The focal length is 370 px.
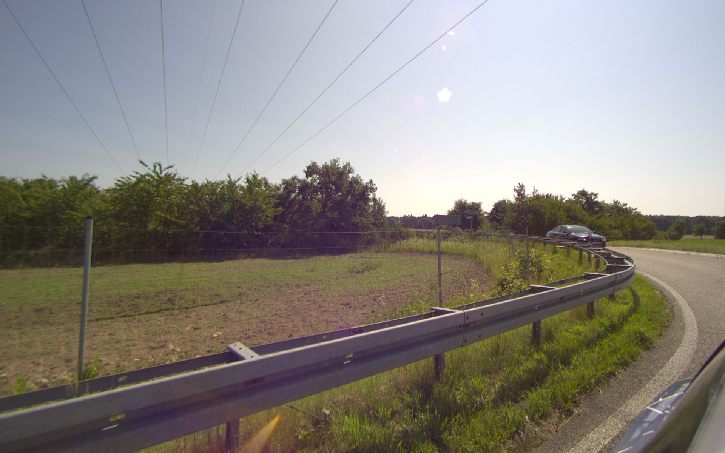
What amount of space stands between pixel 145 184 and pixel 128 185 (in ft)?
9.13

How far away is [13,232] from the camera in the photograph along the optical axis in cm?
2082

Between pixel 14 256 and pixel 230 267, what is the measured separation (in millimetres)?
11568

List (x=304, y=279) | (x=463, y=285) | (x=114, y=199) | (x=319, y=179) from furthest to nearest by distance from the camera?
(x=319, y=179), (x=114, y=199), (x=304, y=279), (x=463, y=285)

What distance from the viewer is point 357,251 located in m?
29.3

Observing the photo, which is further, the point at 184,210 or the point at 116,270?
the point at 184,210

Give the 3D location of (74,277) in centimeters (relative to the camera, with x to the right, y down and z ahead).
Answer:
(-1198, 226, 1586)

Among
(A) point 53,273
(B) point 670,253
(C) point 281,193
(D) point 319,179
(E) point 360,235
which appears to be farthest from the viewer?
(E) point 360,235

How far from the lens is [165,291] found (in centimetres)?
1277

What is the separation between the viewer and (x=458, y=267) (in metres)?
19.3

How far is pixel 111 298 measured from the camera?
37.9ft

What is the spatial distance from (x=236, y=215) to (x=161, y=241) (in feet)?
17.6

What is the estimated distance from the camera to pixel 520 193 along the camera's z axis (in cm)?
5613

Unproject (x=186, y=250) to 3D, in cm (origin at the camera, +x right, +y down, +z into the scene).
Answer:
(-1129, 181, 2471)

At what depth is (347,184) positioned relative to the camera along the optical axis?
31689 millimetres

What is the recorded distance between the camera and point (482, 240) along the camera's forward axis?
3058 centimetres

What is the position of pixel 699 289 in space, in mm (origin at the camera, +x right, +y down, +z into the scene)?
(7865, 1490, 8610)

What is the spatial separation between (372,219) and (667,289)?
2554 cm

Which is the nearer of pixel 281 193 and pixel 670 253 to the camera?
pixel 670 253

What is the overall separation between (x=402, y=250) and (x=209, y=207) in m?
15.1

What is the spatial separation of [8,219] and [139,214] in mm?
6523

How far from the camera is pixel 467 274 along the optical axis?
1688 centimetres
